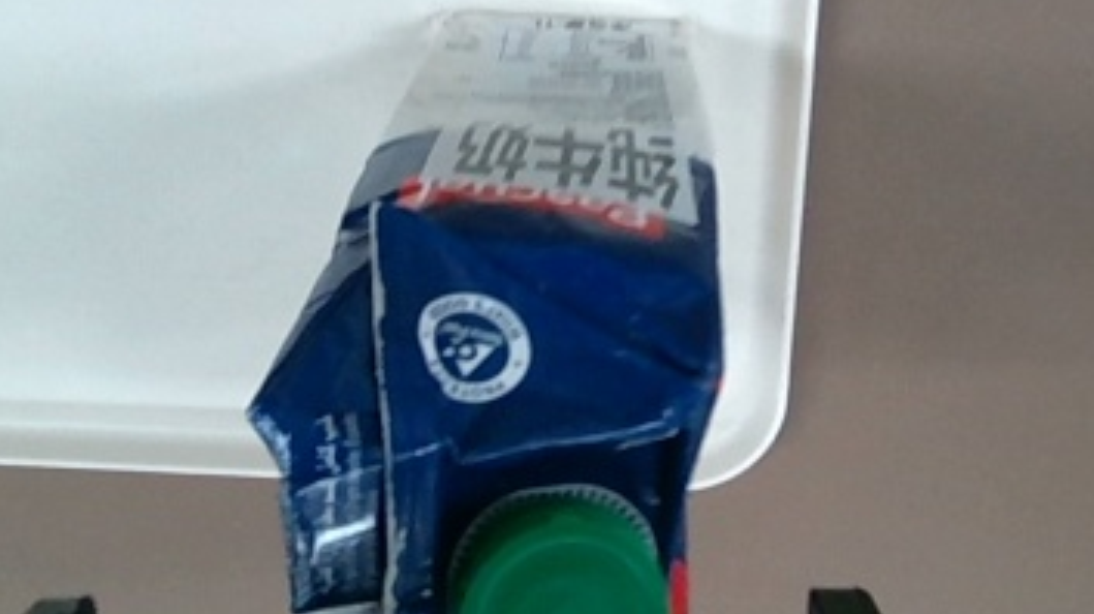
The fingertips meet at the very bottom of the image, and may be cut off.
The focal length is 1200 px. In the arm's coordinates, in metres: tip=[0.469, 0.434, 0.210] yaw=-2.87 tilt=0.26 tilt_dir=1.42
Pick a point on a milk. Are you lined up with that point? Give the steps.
Milk: pixel (512, 355)
Where the gripper would land: (455, 612)
Gap right in the picture ≈ 0.006 m
Gap up in the picture ≈ 0.028 m
Picture right, in the arm's axes = (cos(yaw), sin(yaw)) = (cos(-2.87), sin(-2.87)) = (-0.963, -0.268)
Picture up, in the arm's axes = (-sin(yaw), cos(yaw)) = (0.268, -0.963)
Move = gap right × picture right + gap up × picture up = 0.006 × (-0.963, -0.268) + 0.028 × (0.268, -0.963) = (0.002, -0.029) m
Goal = tip + move = (0.469, 0.434) + (0.002, -0.029) = (0.471, 0.405) m
Length of the move = √(0.002² + (-0.029)²) = 0.029 m
Lined up (within 0.02 m)? 0.029 ≥ 0.02, so no
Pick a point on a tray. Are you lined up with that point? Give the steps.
Tray: pixel (94, 203)
Where the gripper would land: (455, 612)
Gap right in the picture ≈ -0.148 m
Gap up in the picture ≈ -0.023 m, after correcting for the viewing angle (in raw pixels, the point is above the landing spot)
Picture right, in the arm's axes = (cos(yaw), sin(yaw)) = (cos(-2.87), sin(-2.87)) = (-0.963, -0.268)
Picture up, in the arm's axes = (-sin(yaw), cos(yaw)) = (0.268, -0.963)
Move = gap right × picture right + gap up × picture up = -0.148 × (-0.963, -0.268) + (-0.023) × (0.268, -0.963) = (0.136, 0.062) m
Goal = tip + move = (0.469, 0.434) + (0.136, 0.062) = (0.605, 0.496) m
Length of the move = √(0.136² + 0.062²) = 0.149 m
Lined up (within 0.02 m)? 0.149 ≥ 0.02, so no
